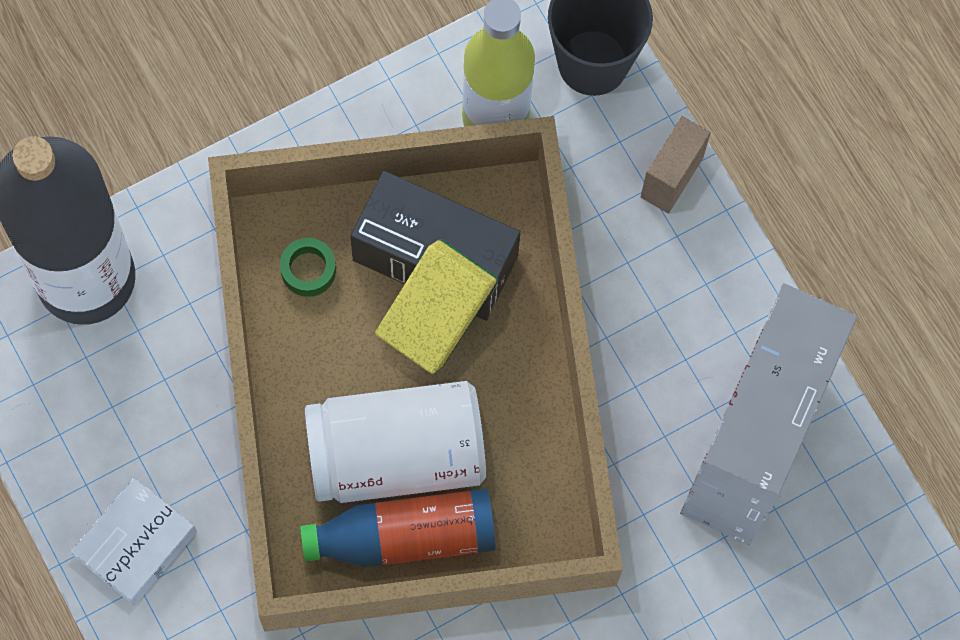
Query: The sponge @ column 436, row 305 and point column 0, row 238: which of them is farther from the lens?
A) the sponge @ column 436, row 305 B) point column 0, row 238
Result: B) point column 0, row 238
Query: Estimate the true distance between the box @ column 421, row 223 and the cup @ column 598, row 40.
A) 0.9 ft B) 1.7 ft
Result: A) 0.9 ft
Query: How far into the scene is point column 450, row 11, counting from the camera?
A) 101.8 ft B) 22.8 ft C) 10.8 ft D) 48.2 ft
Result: C) 10.8 ft
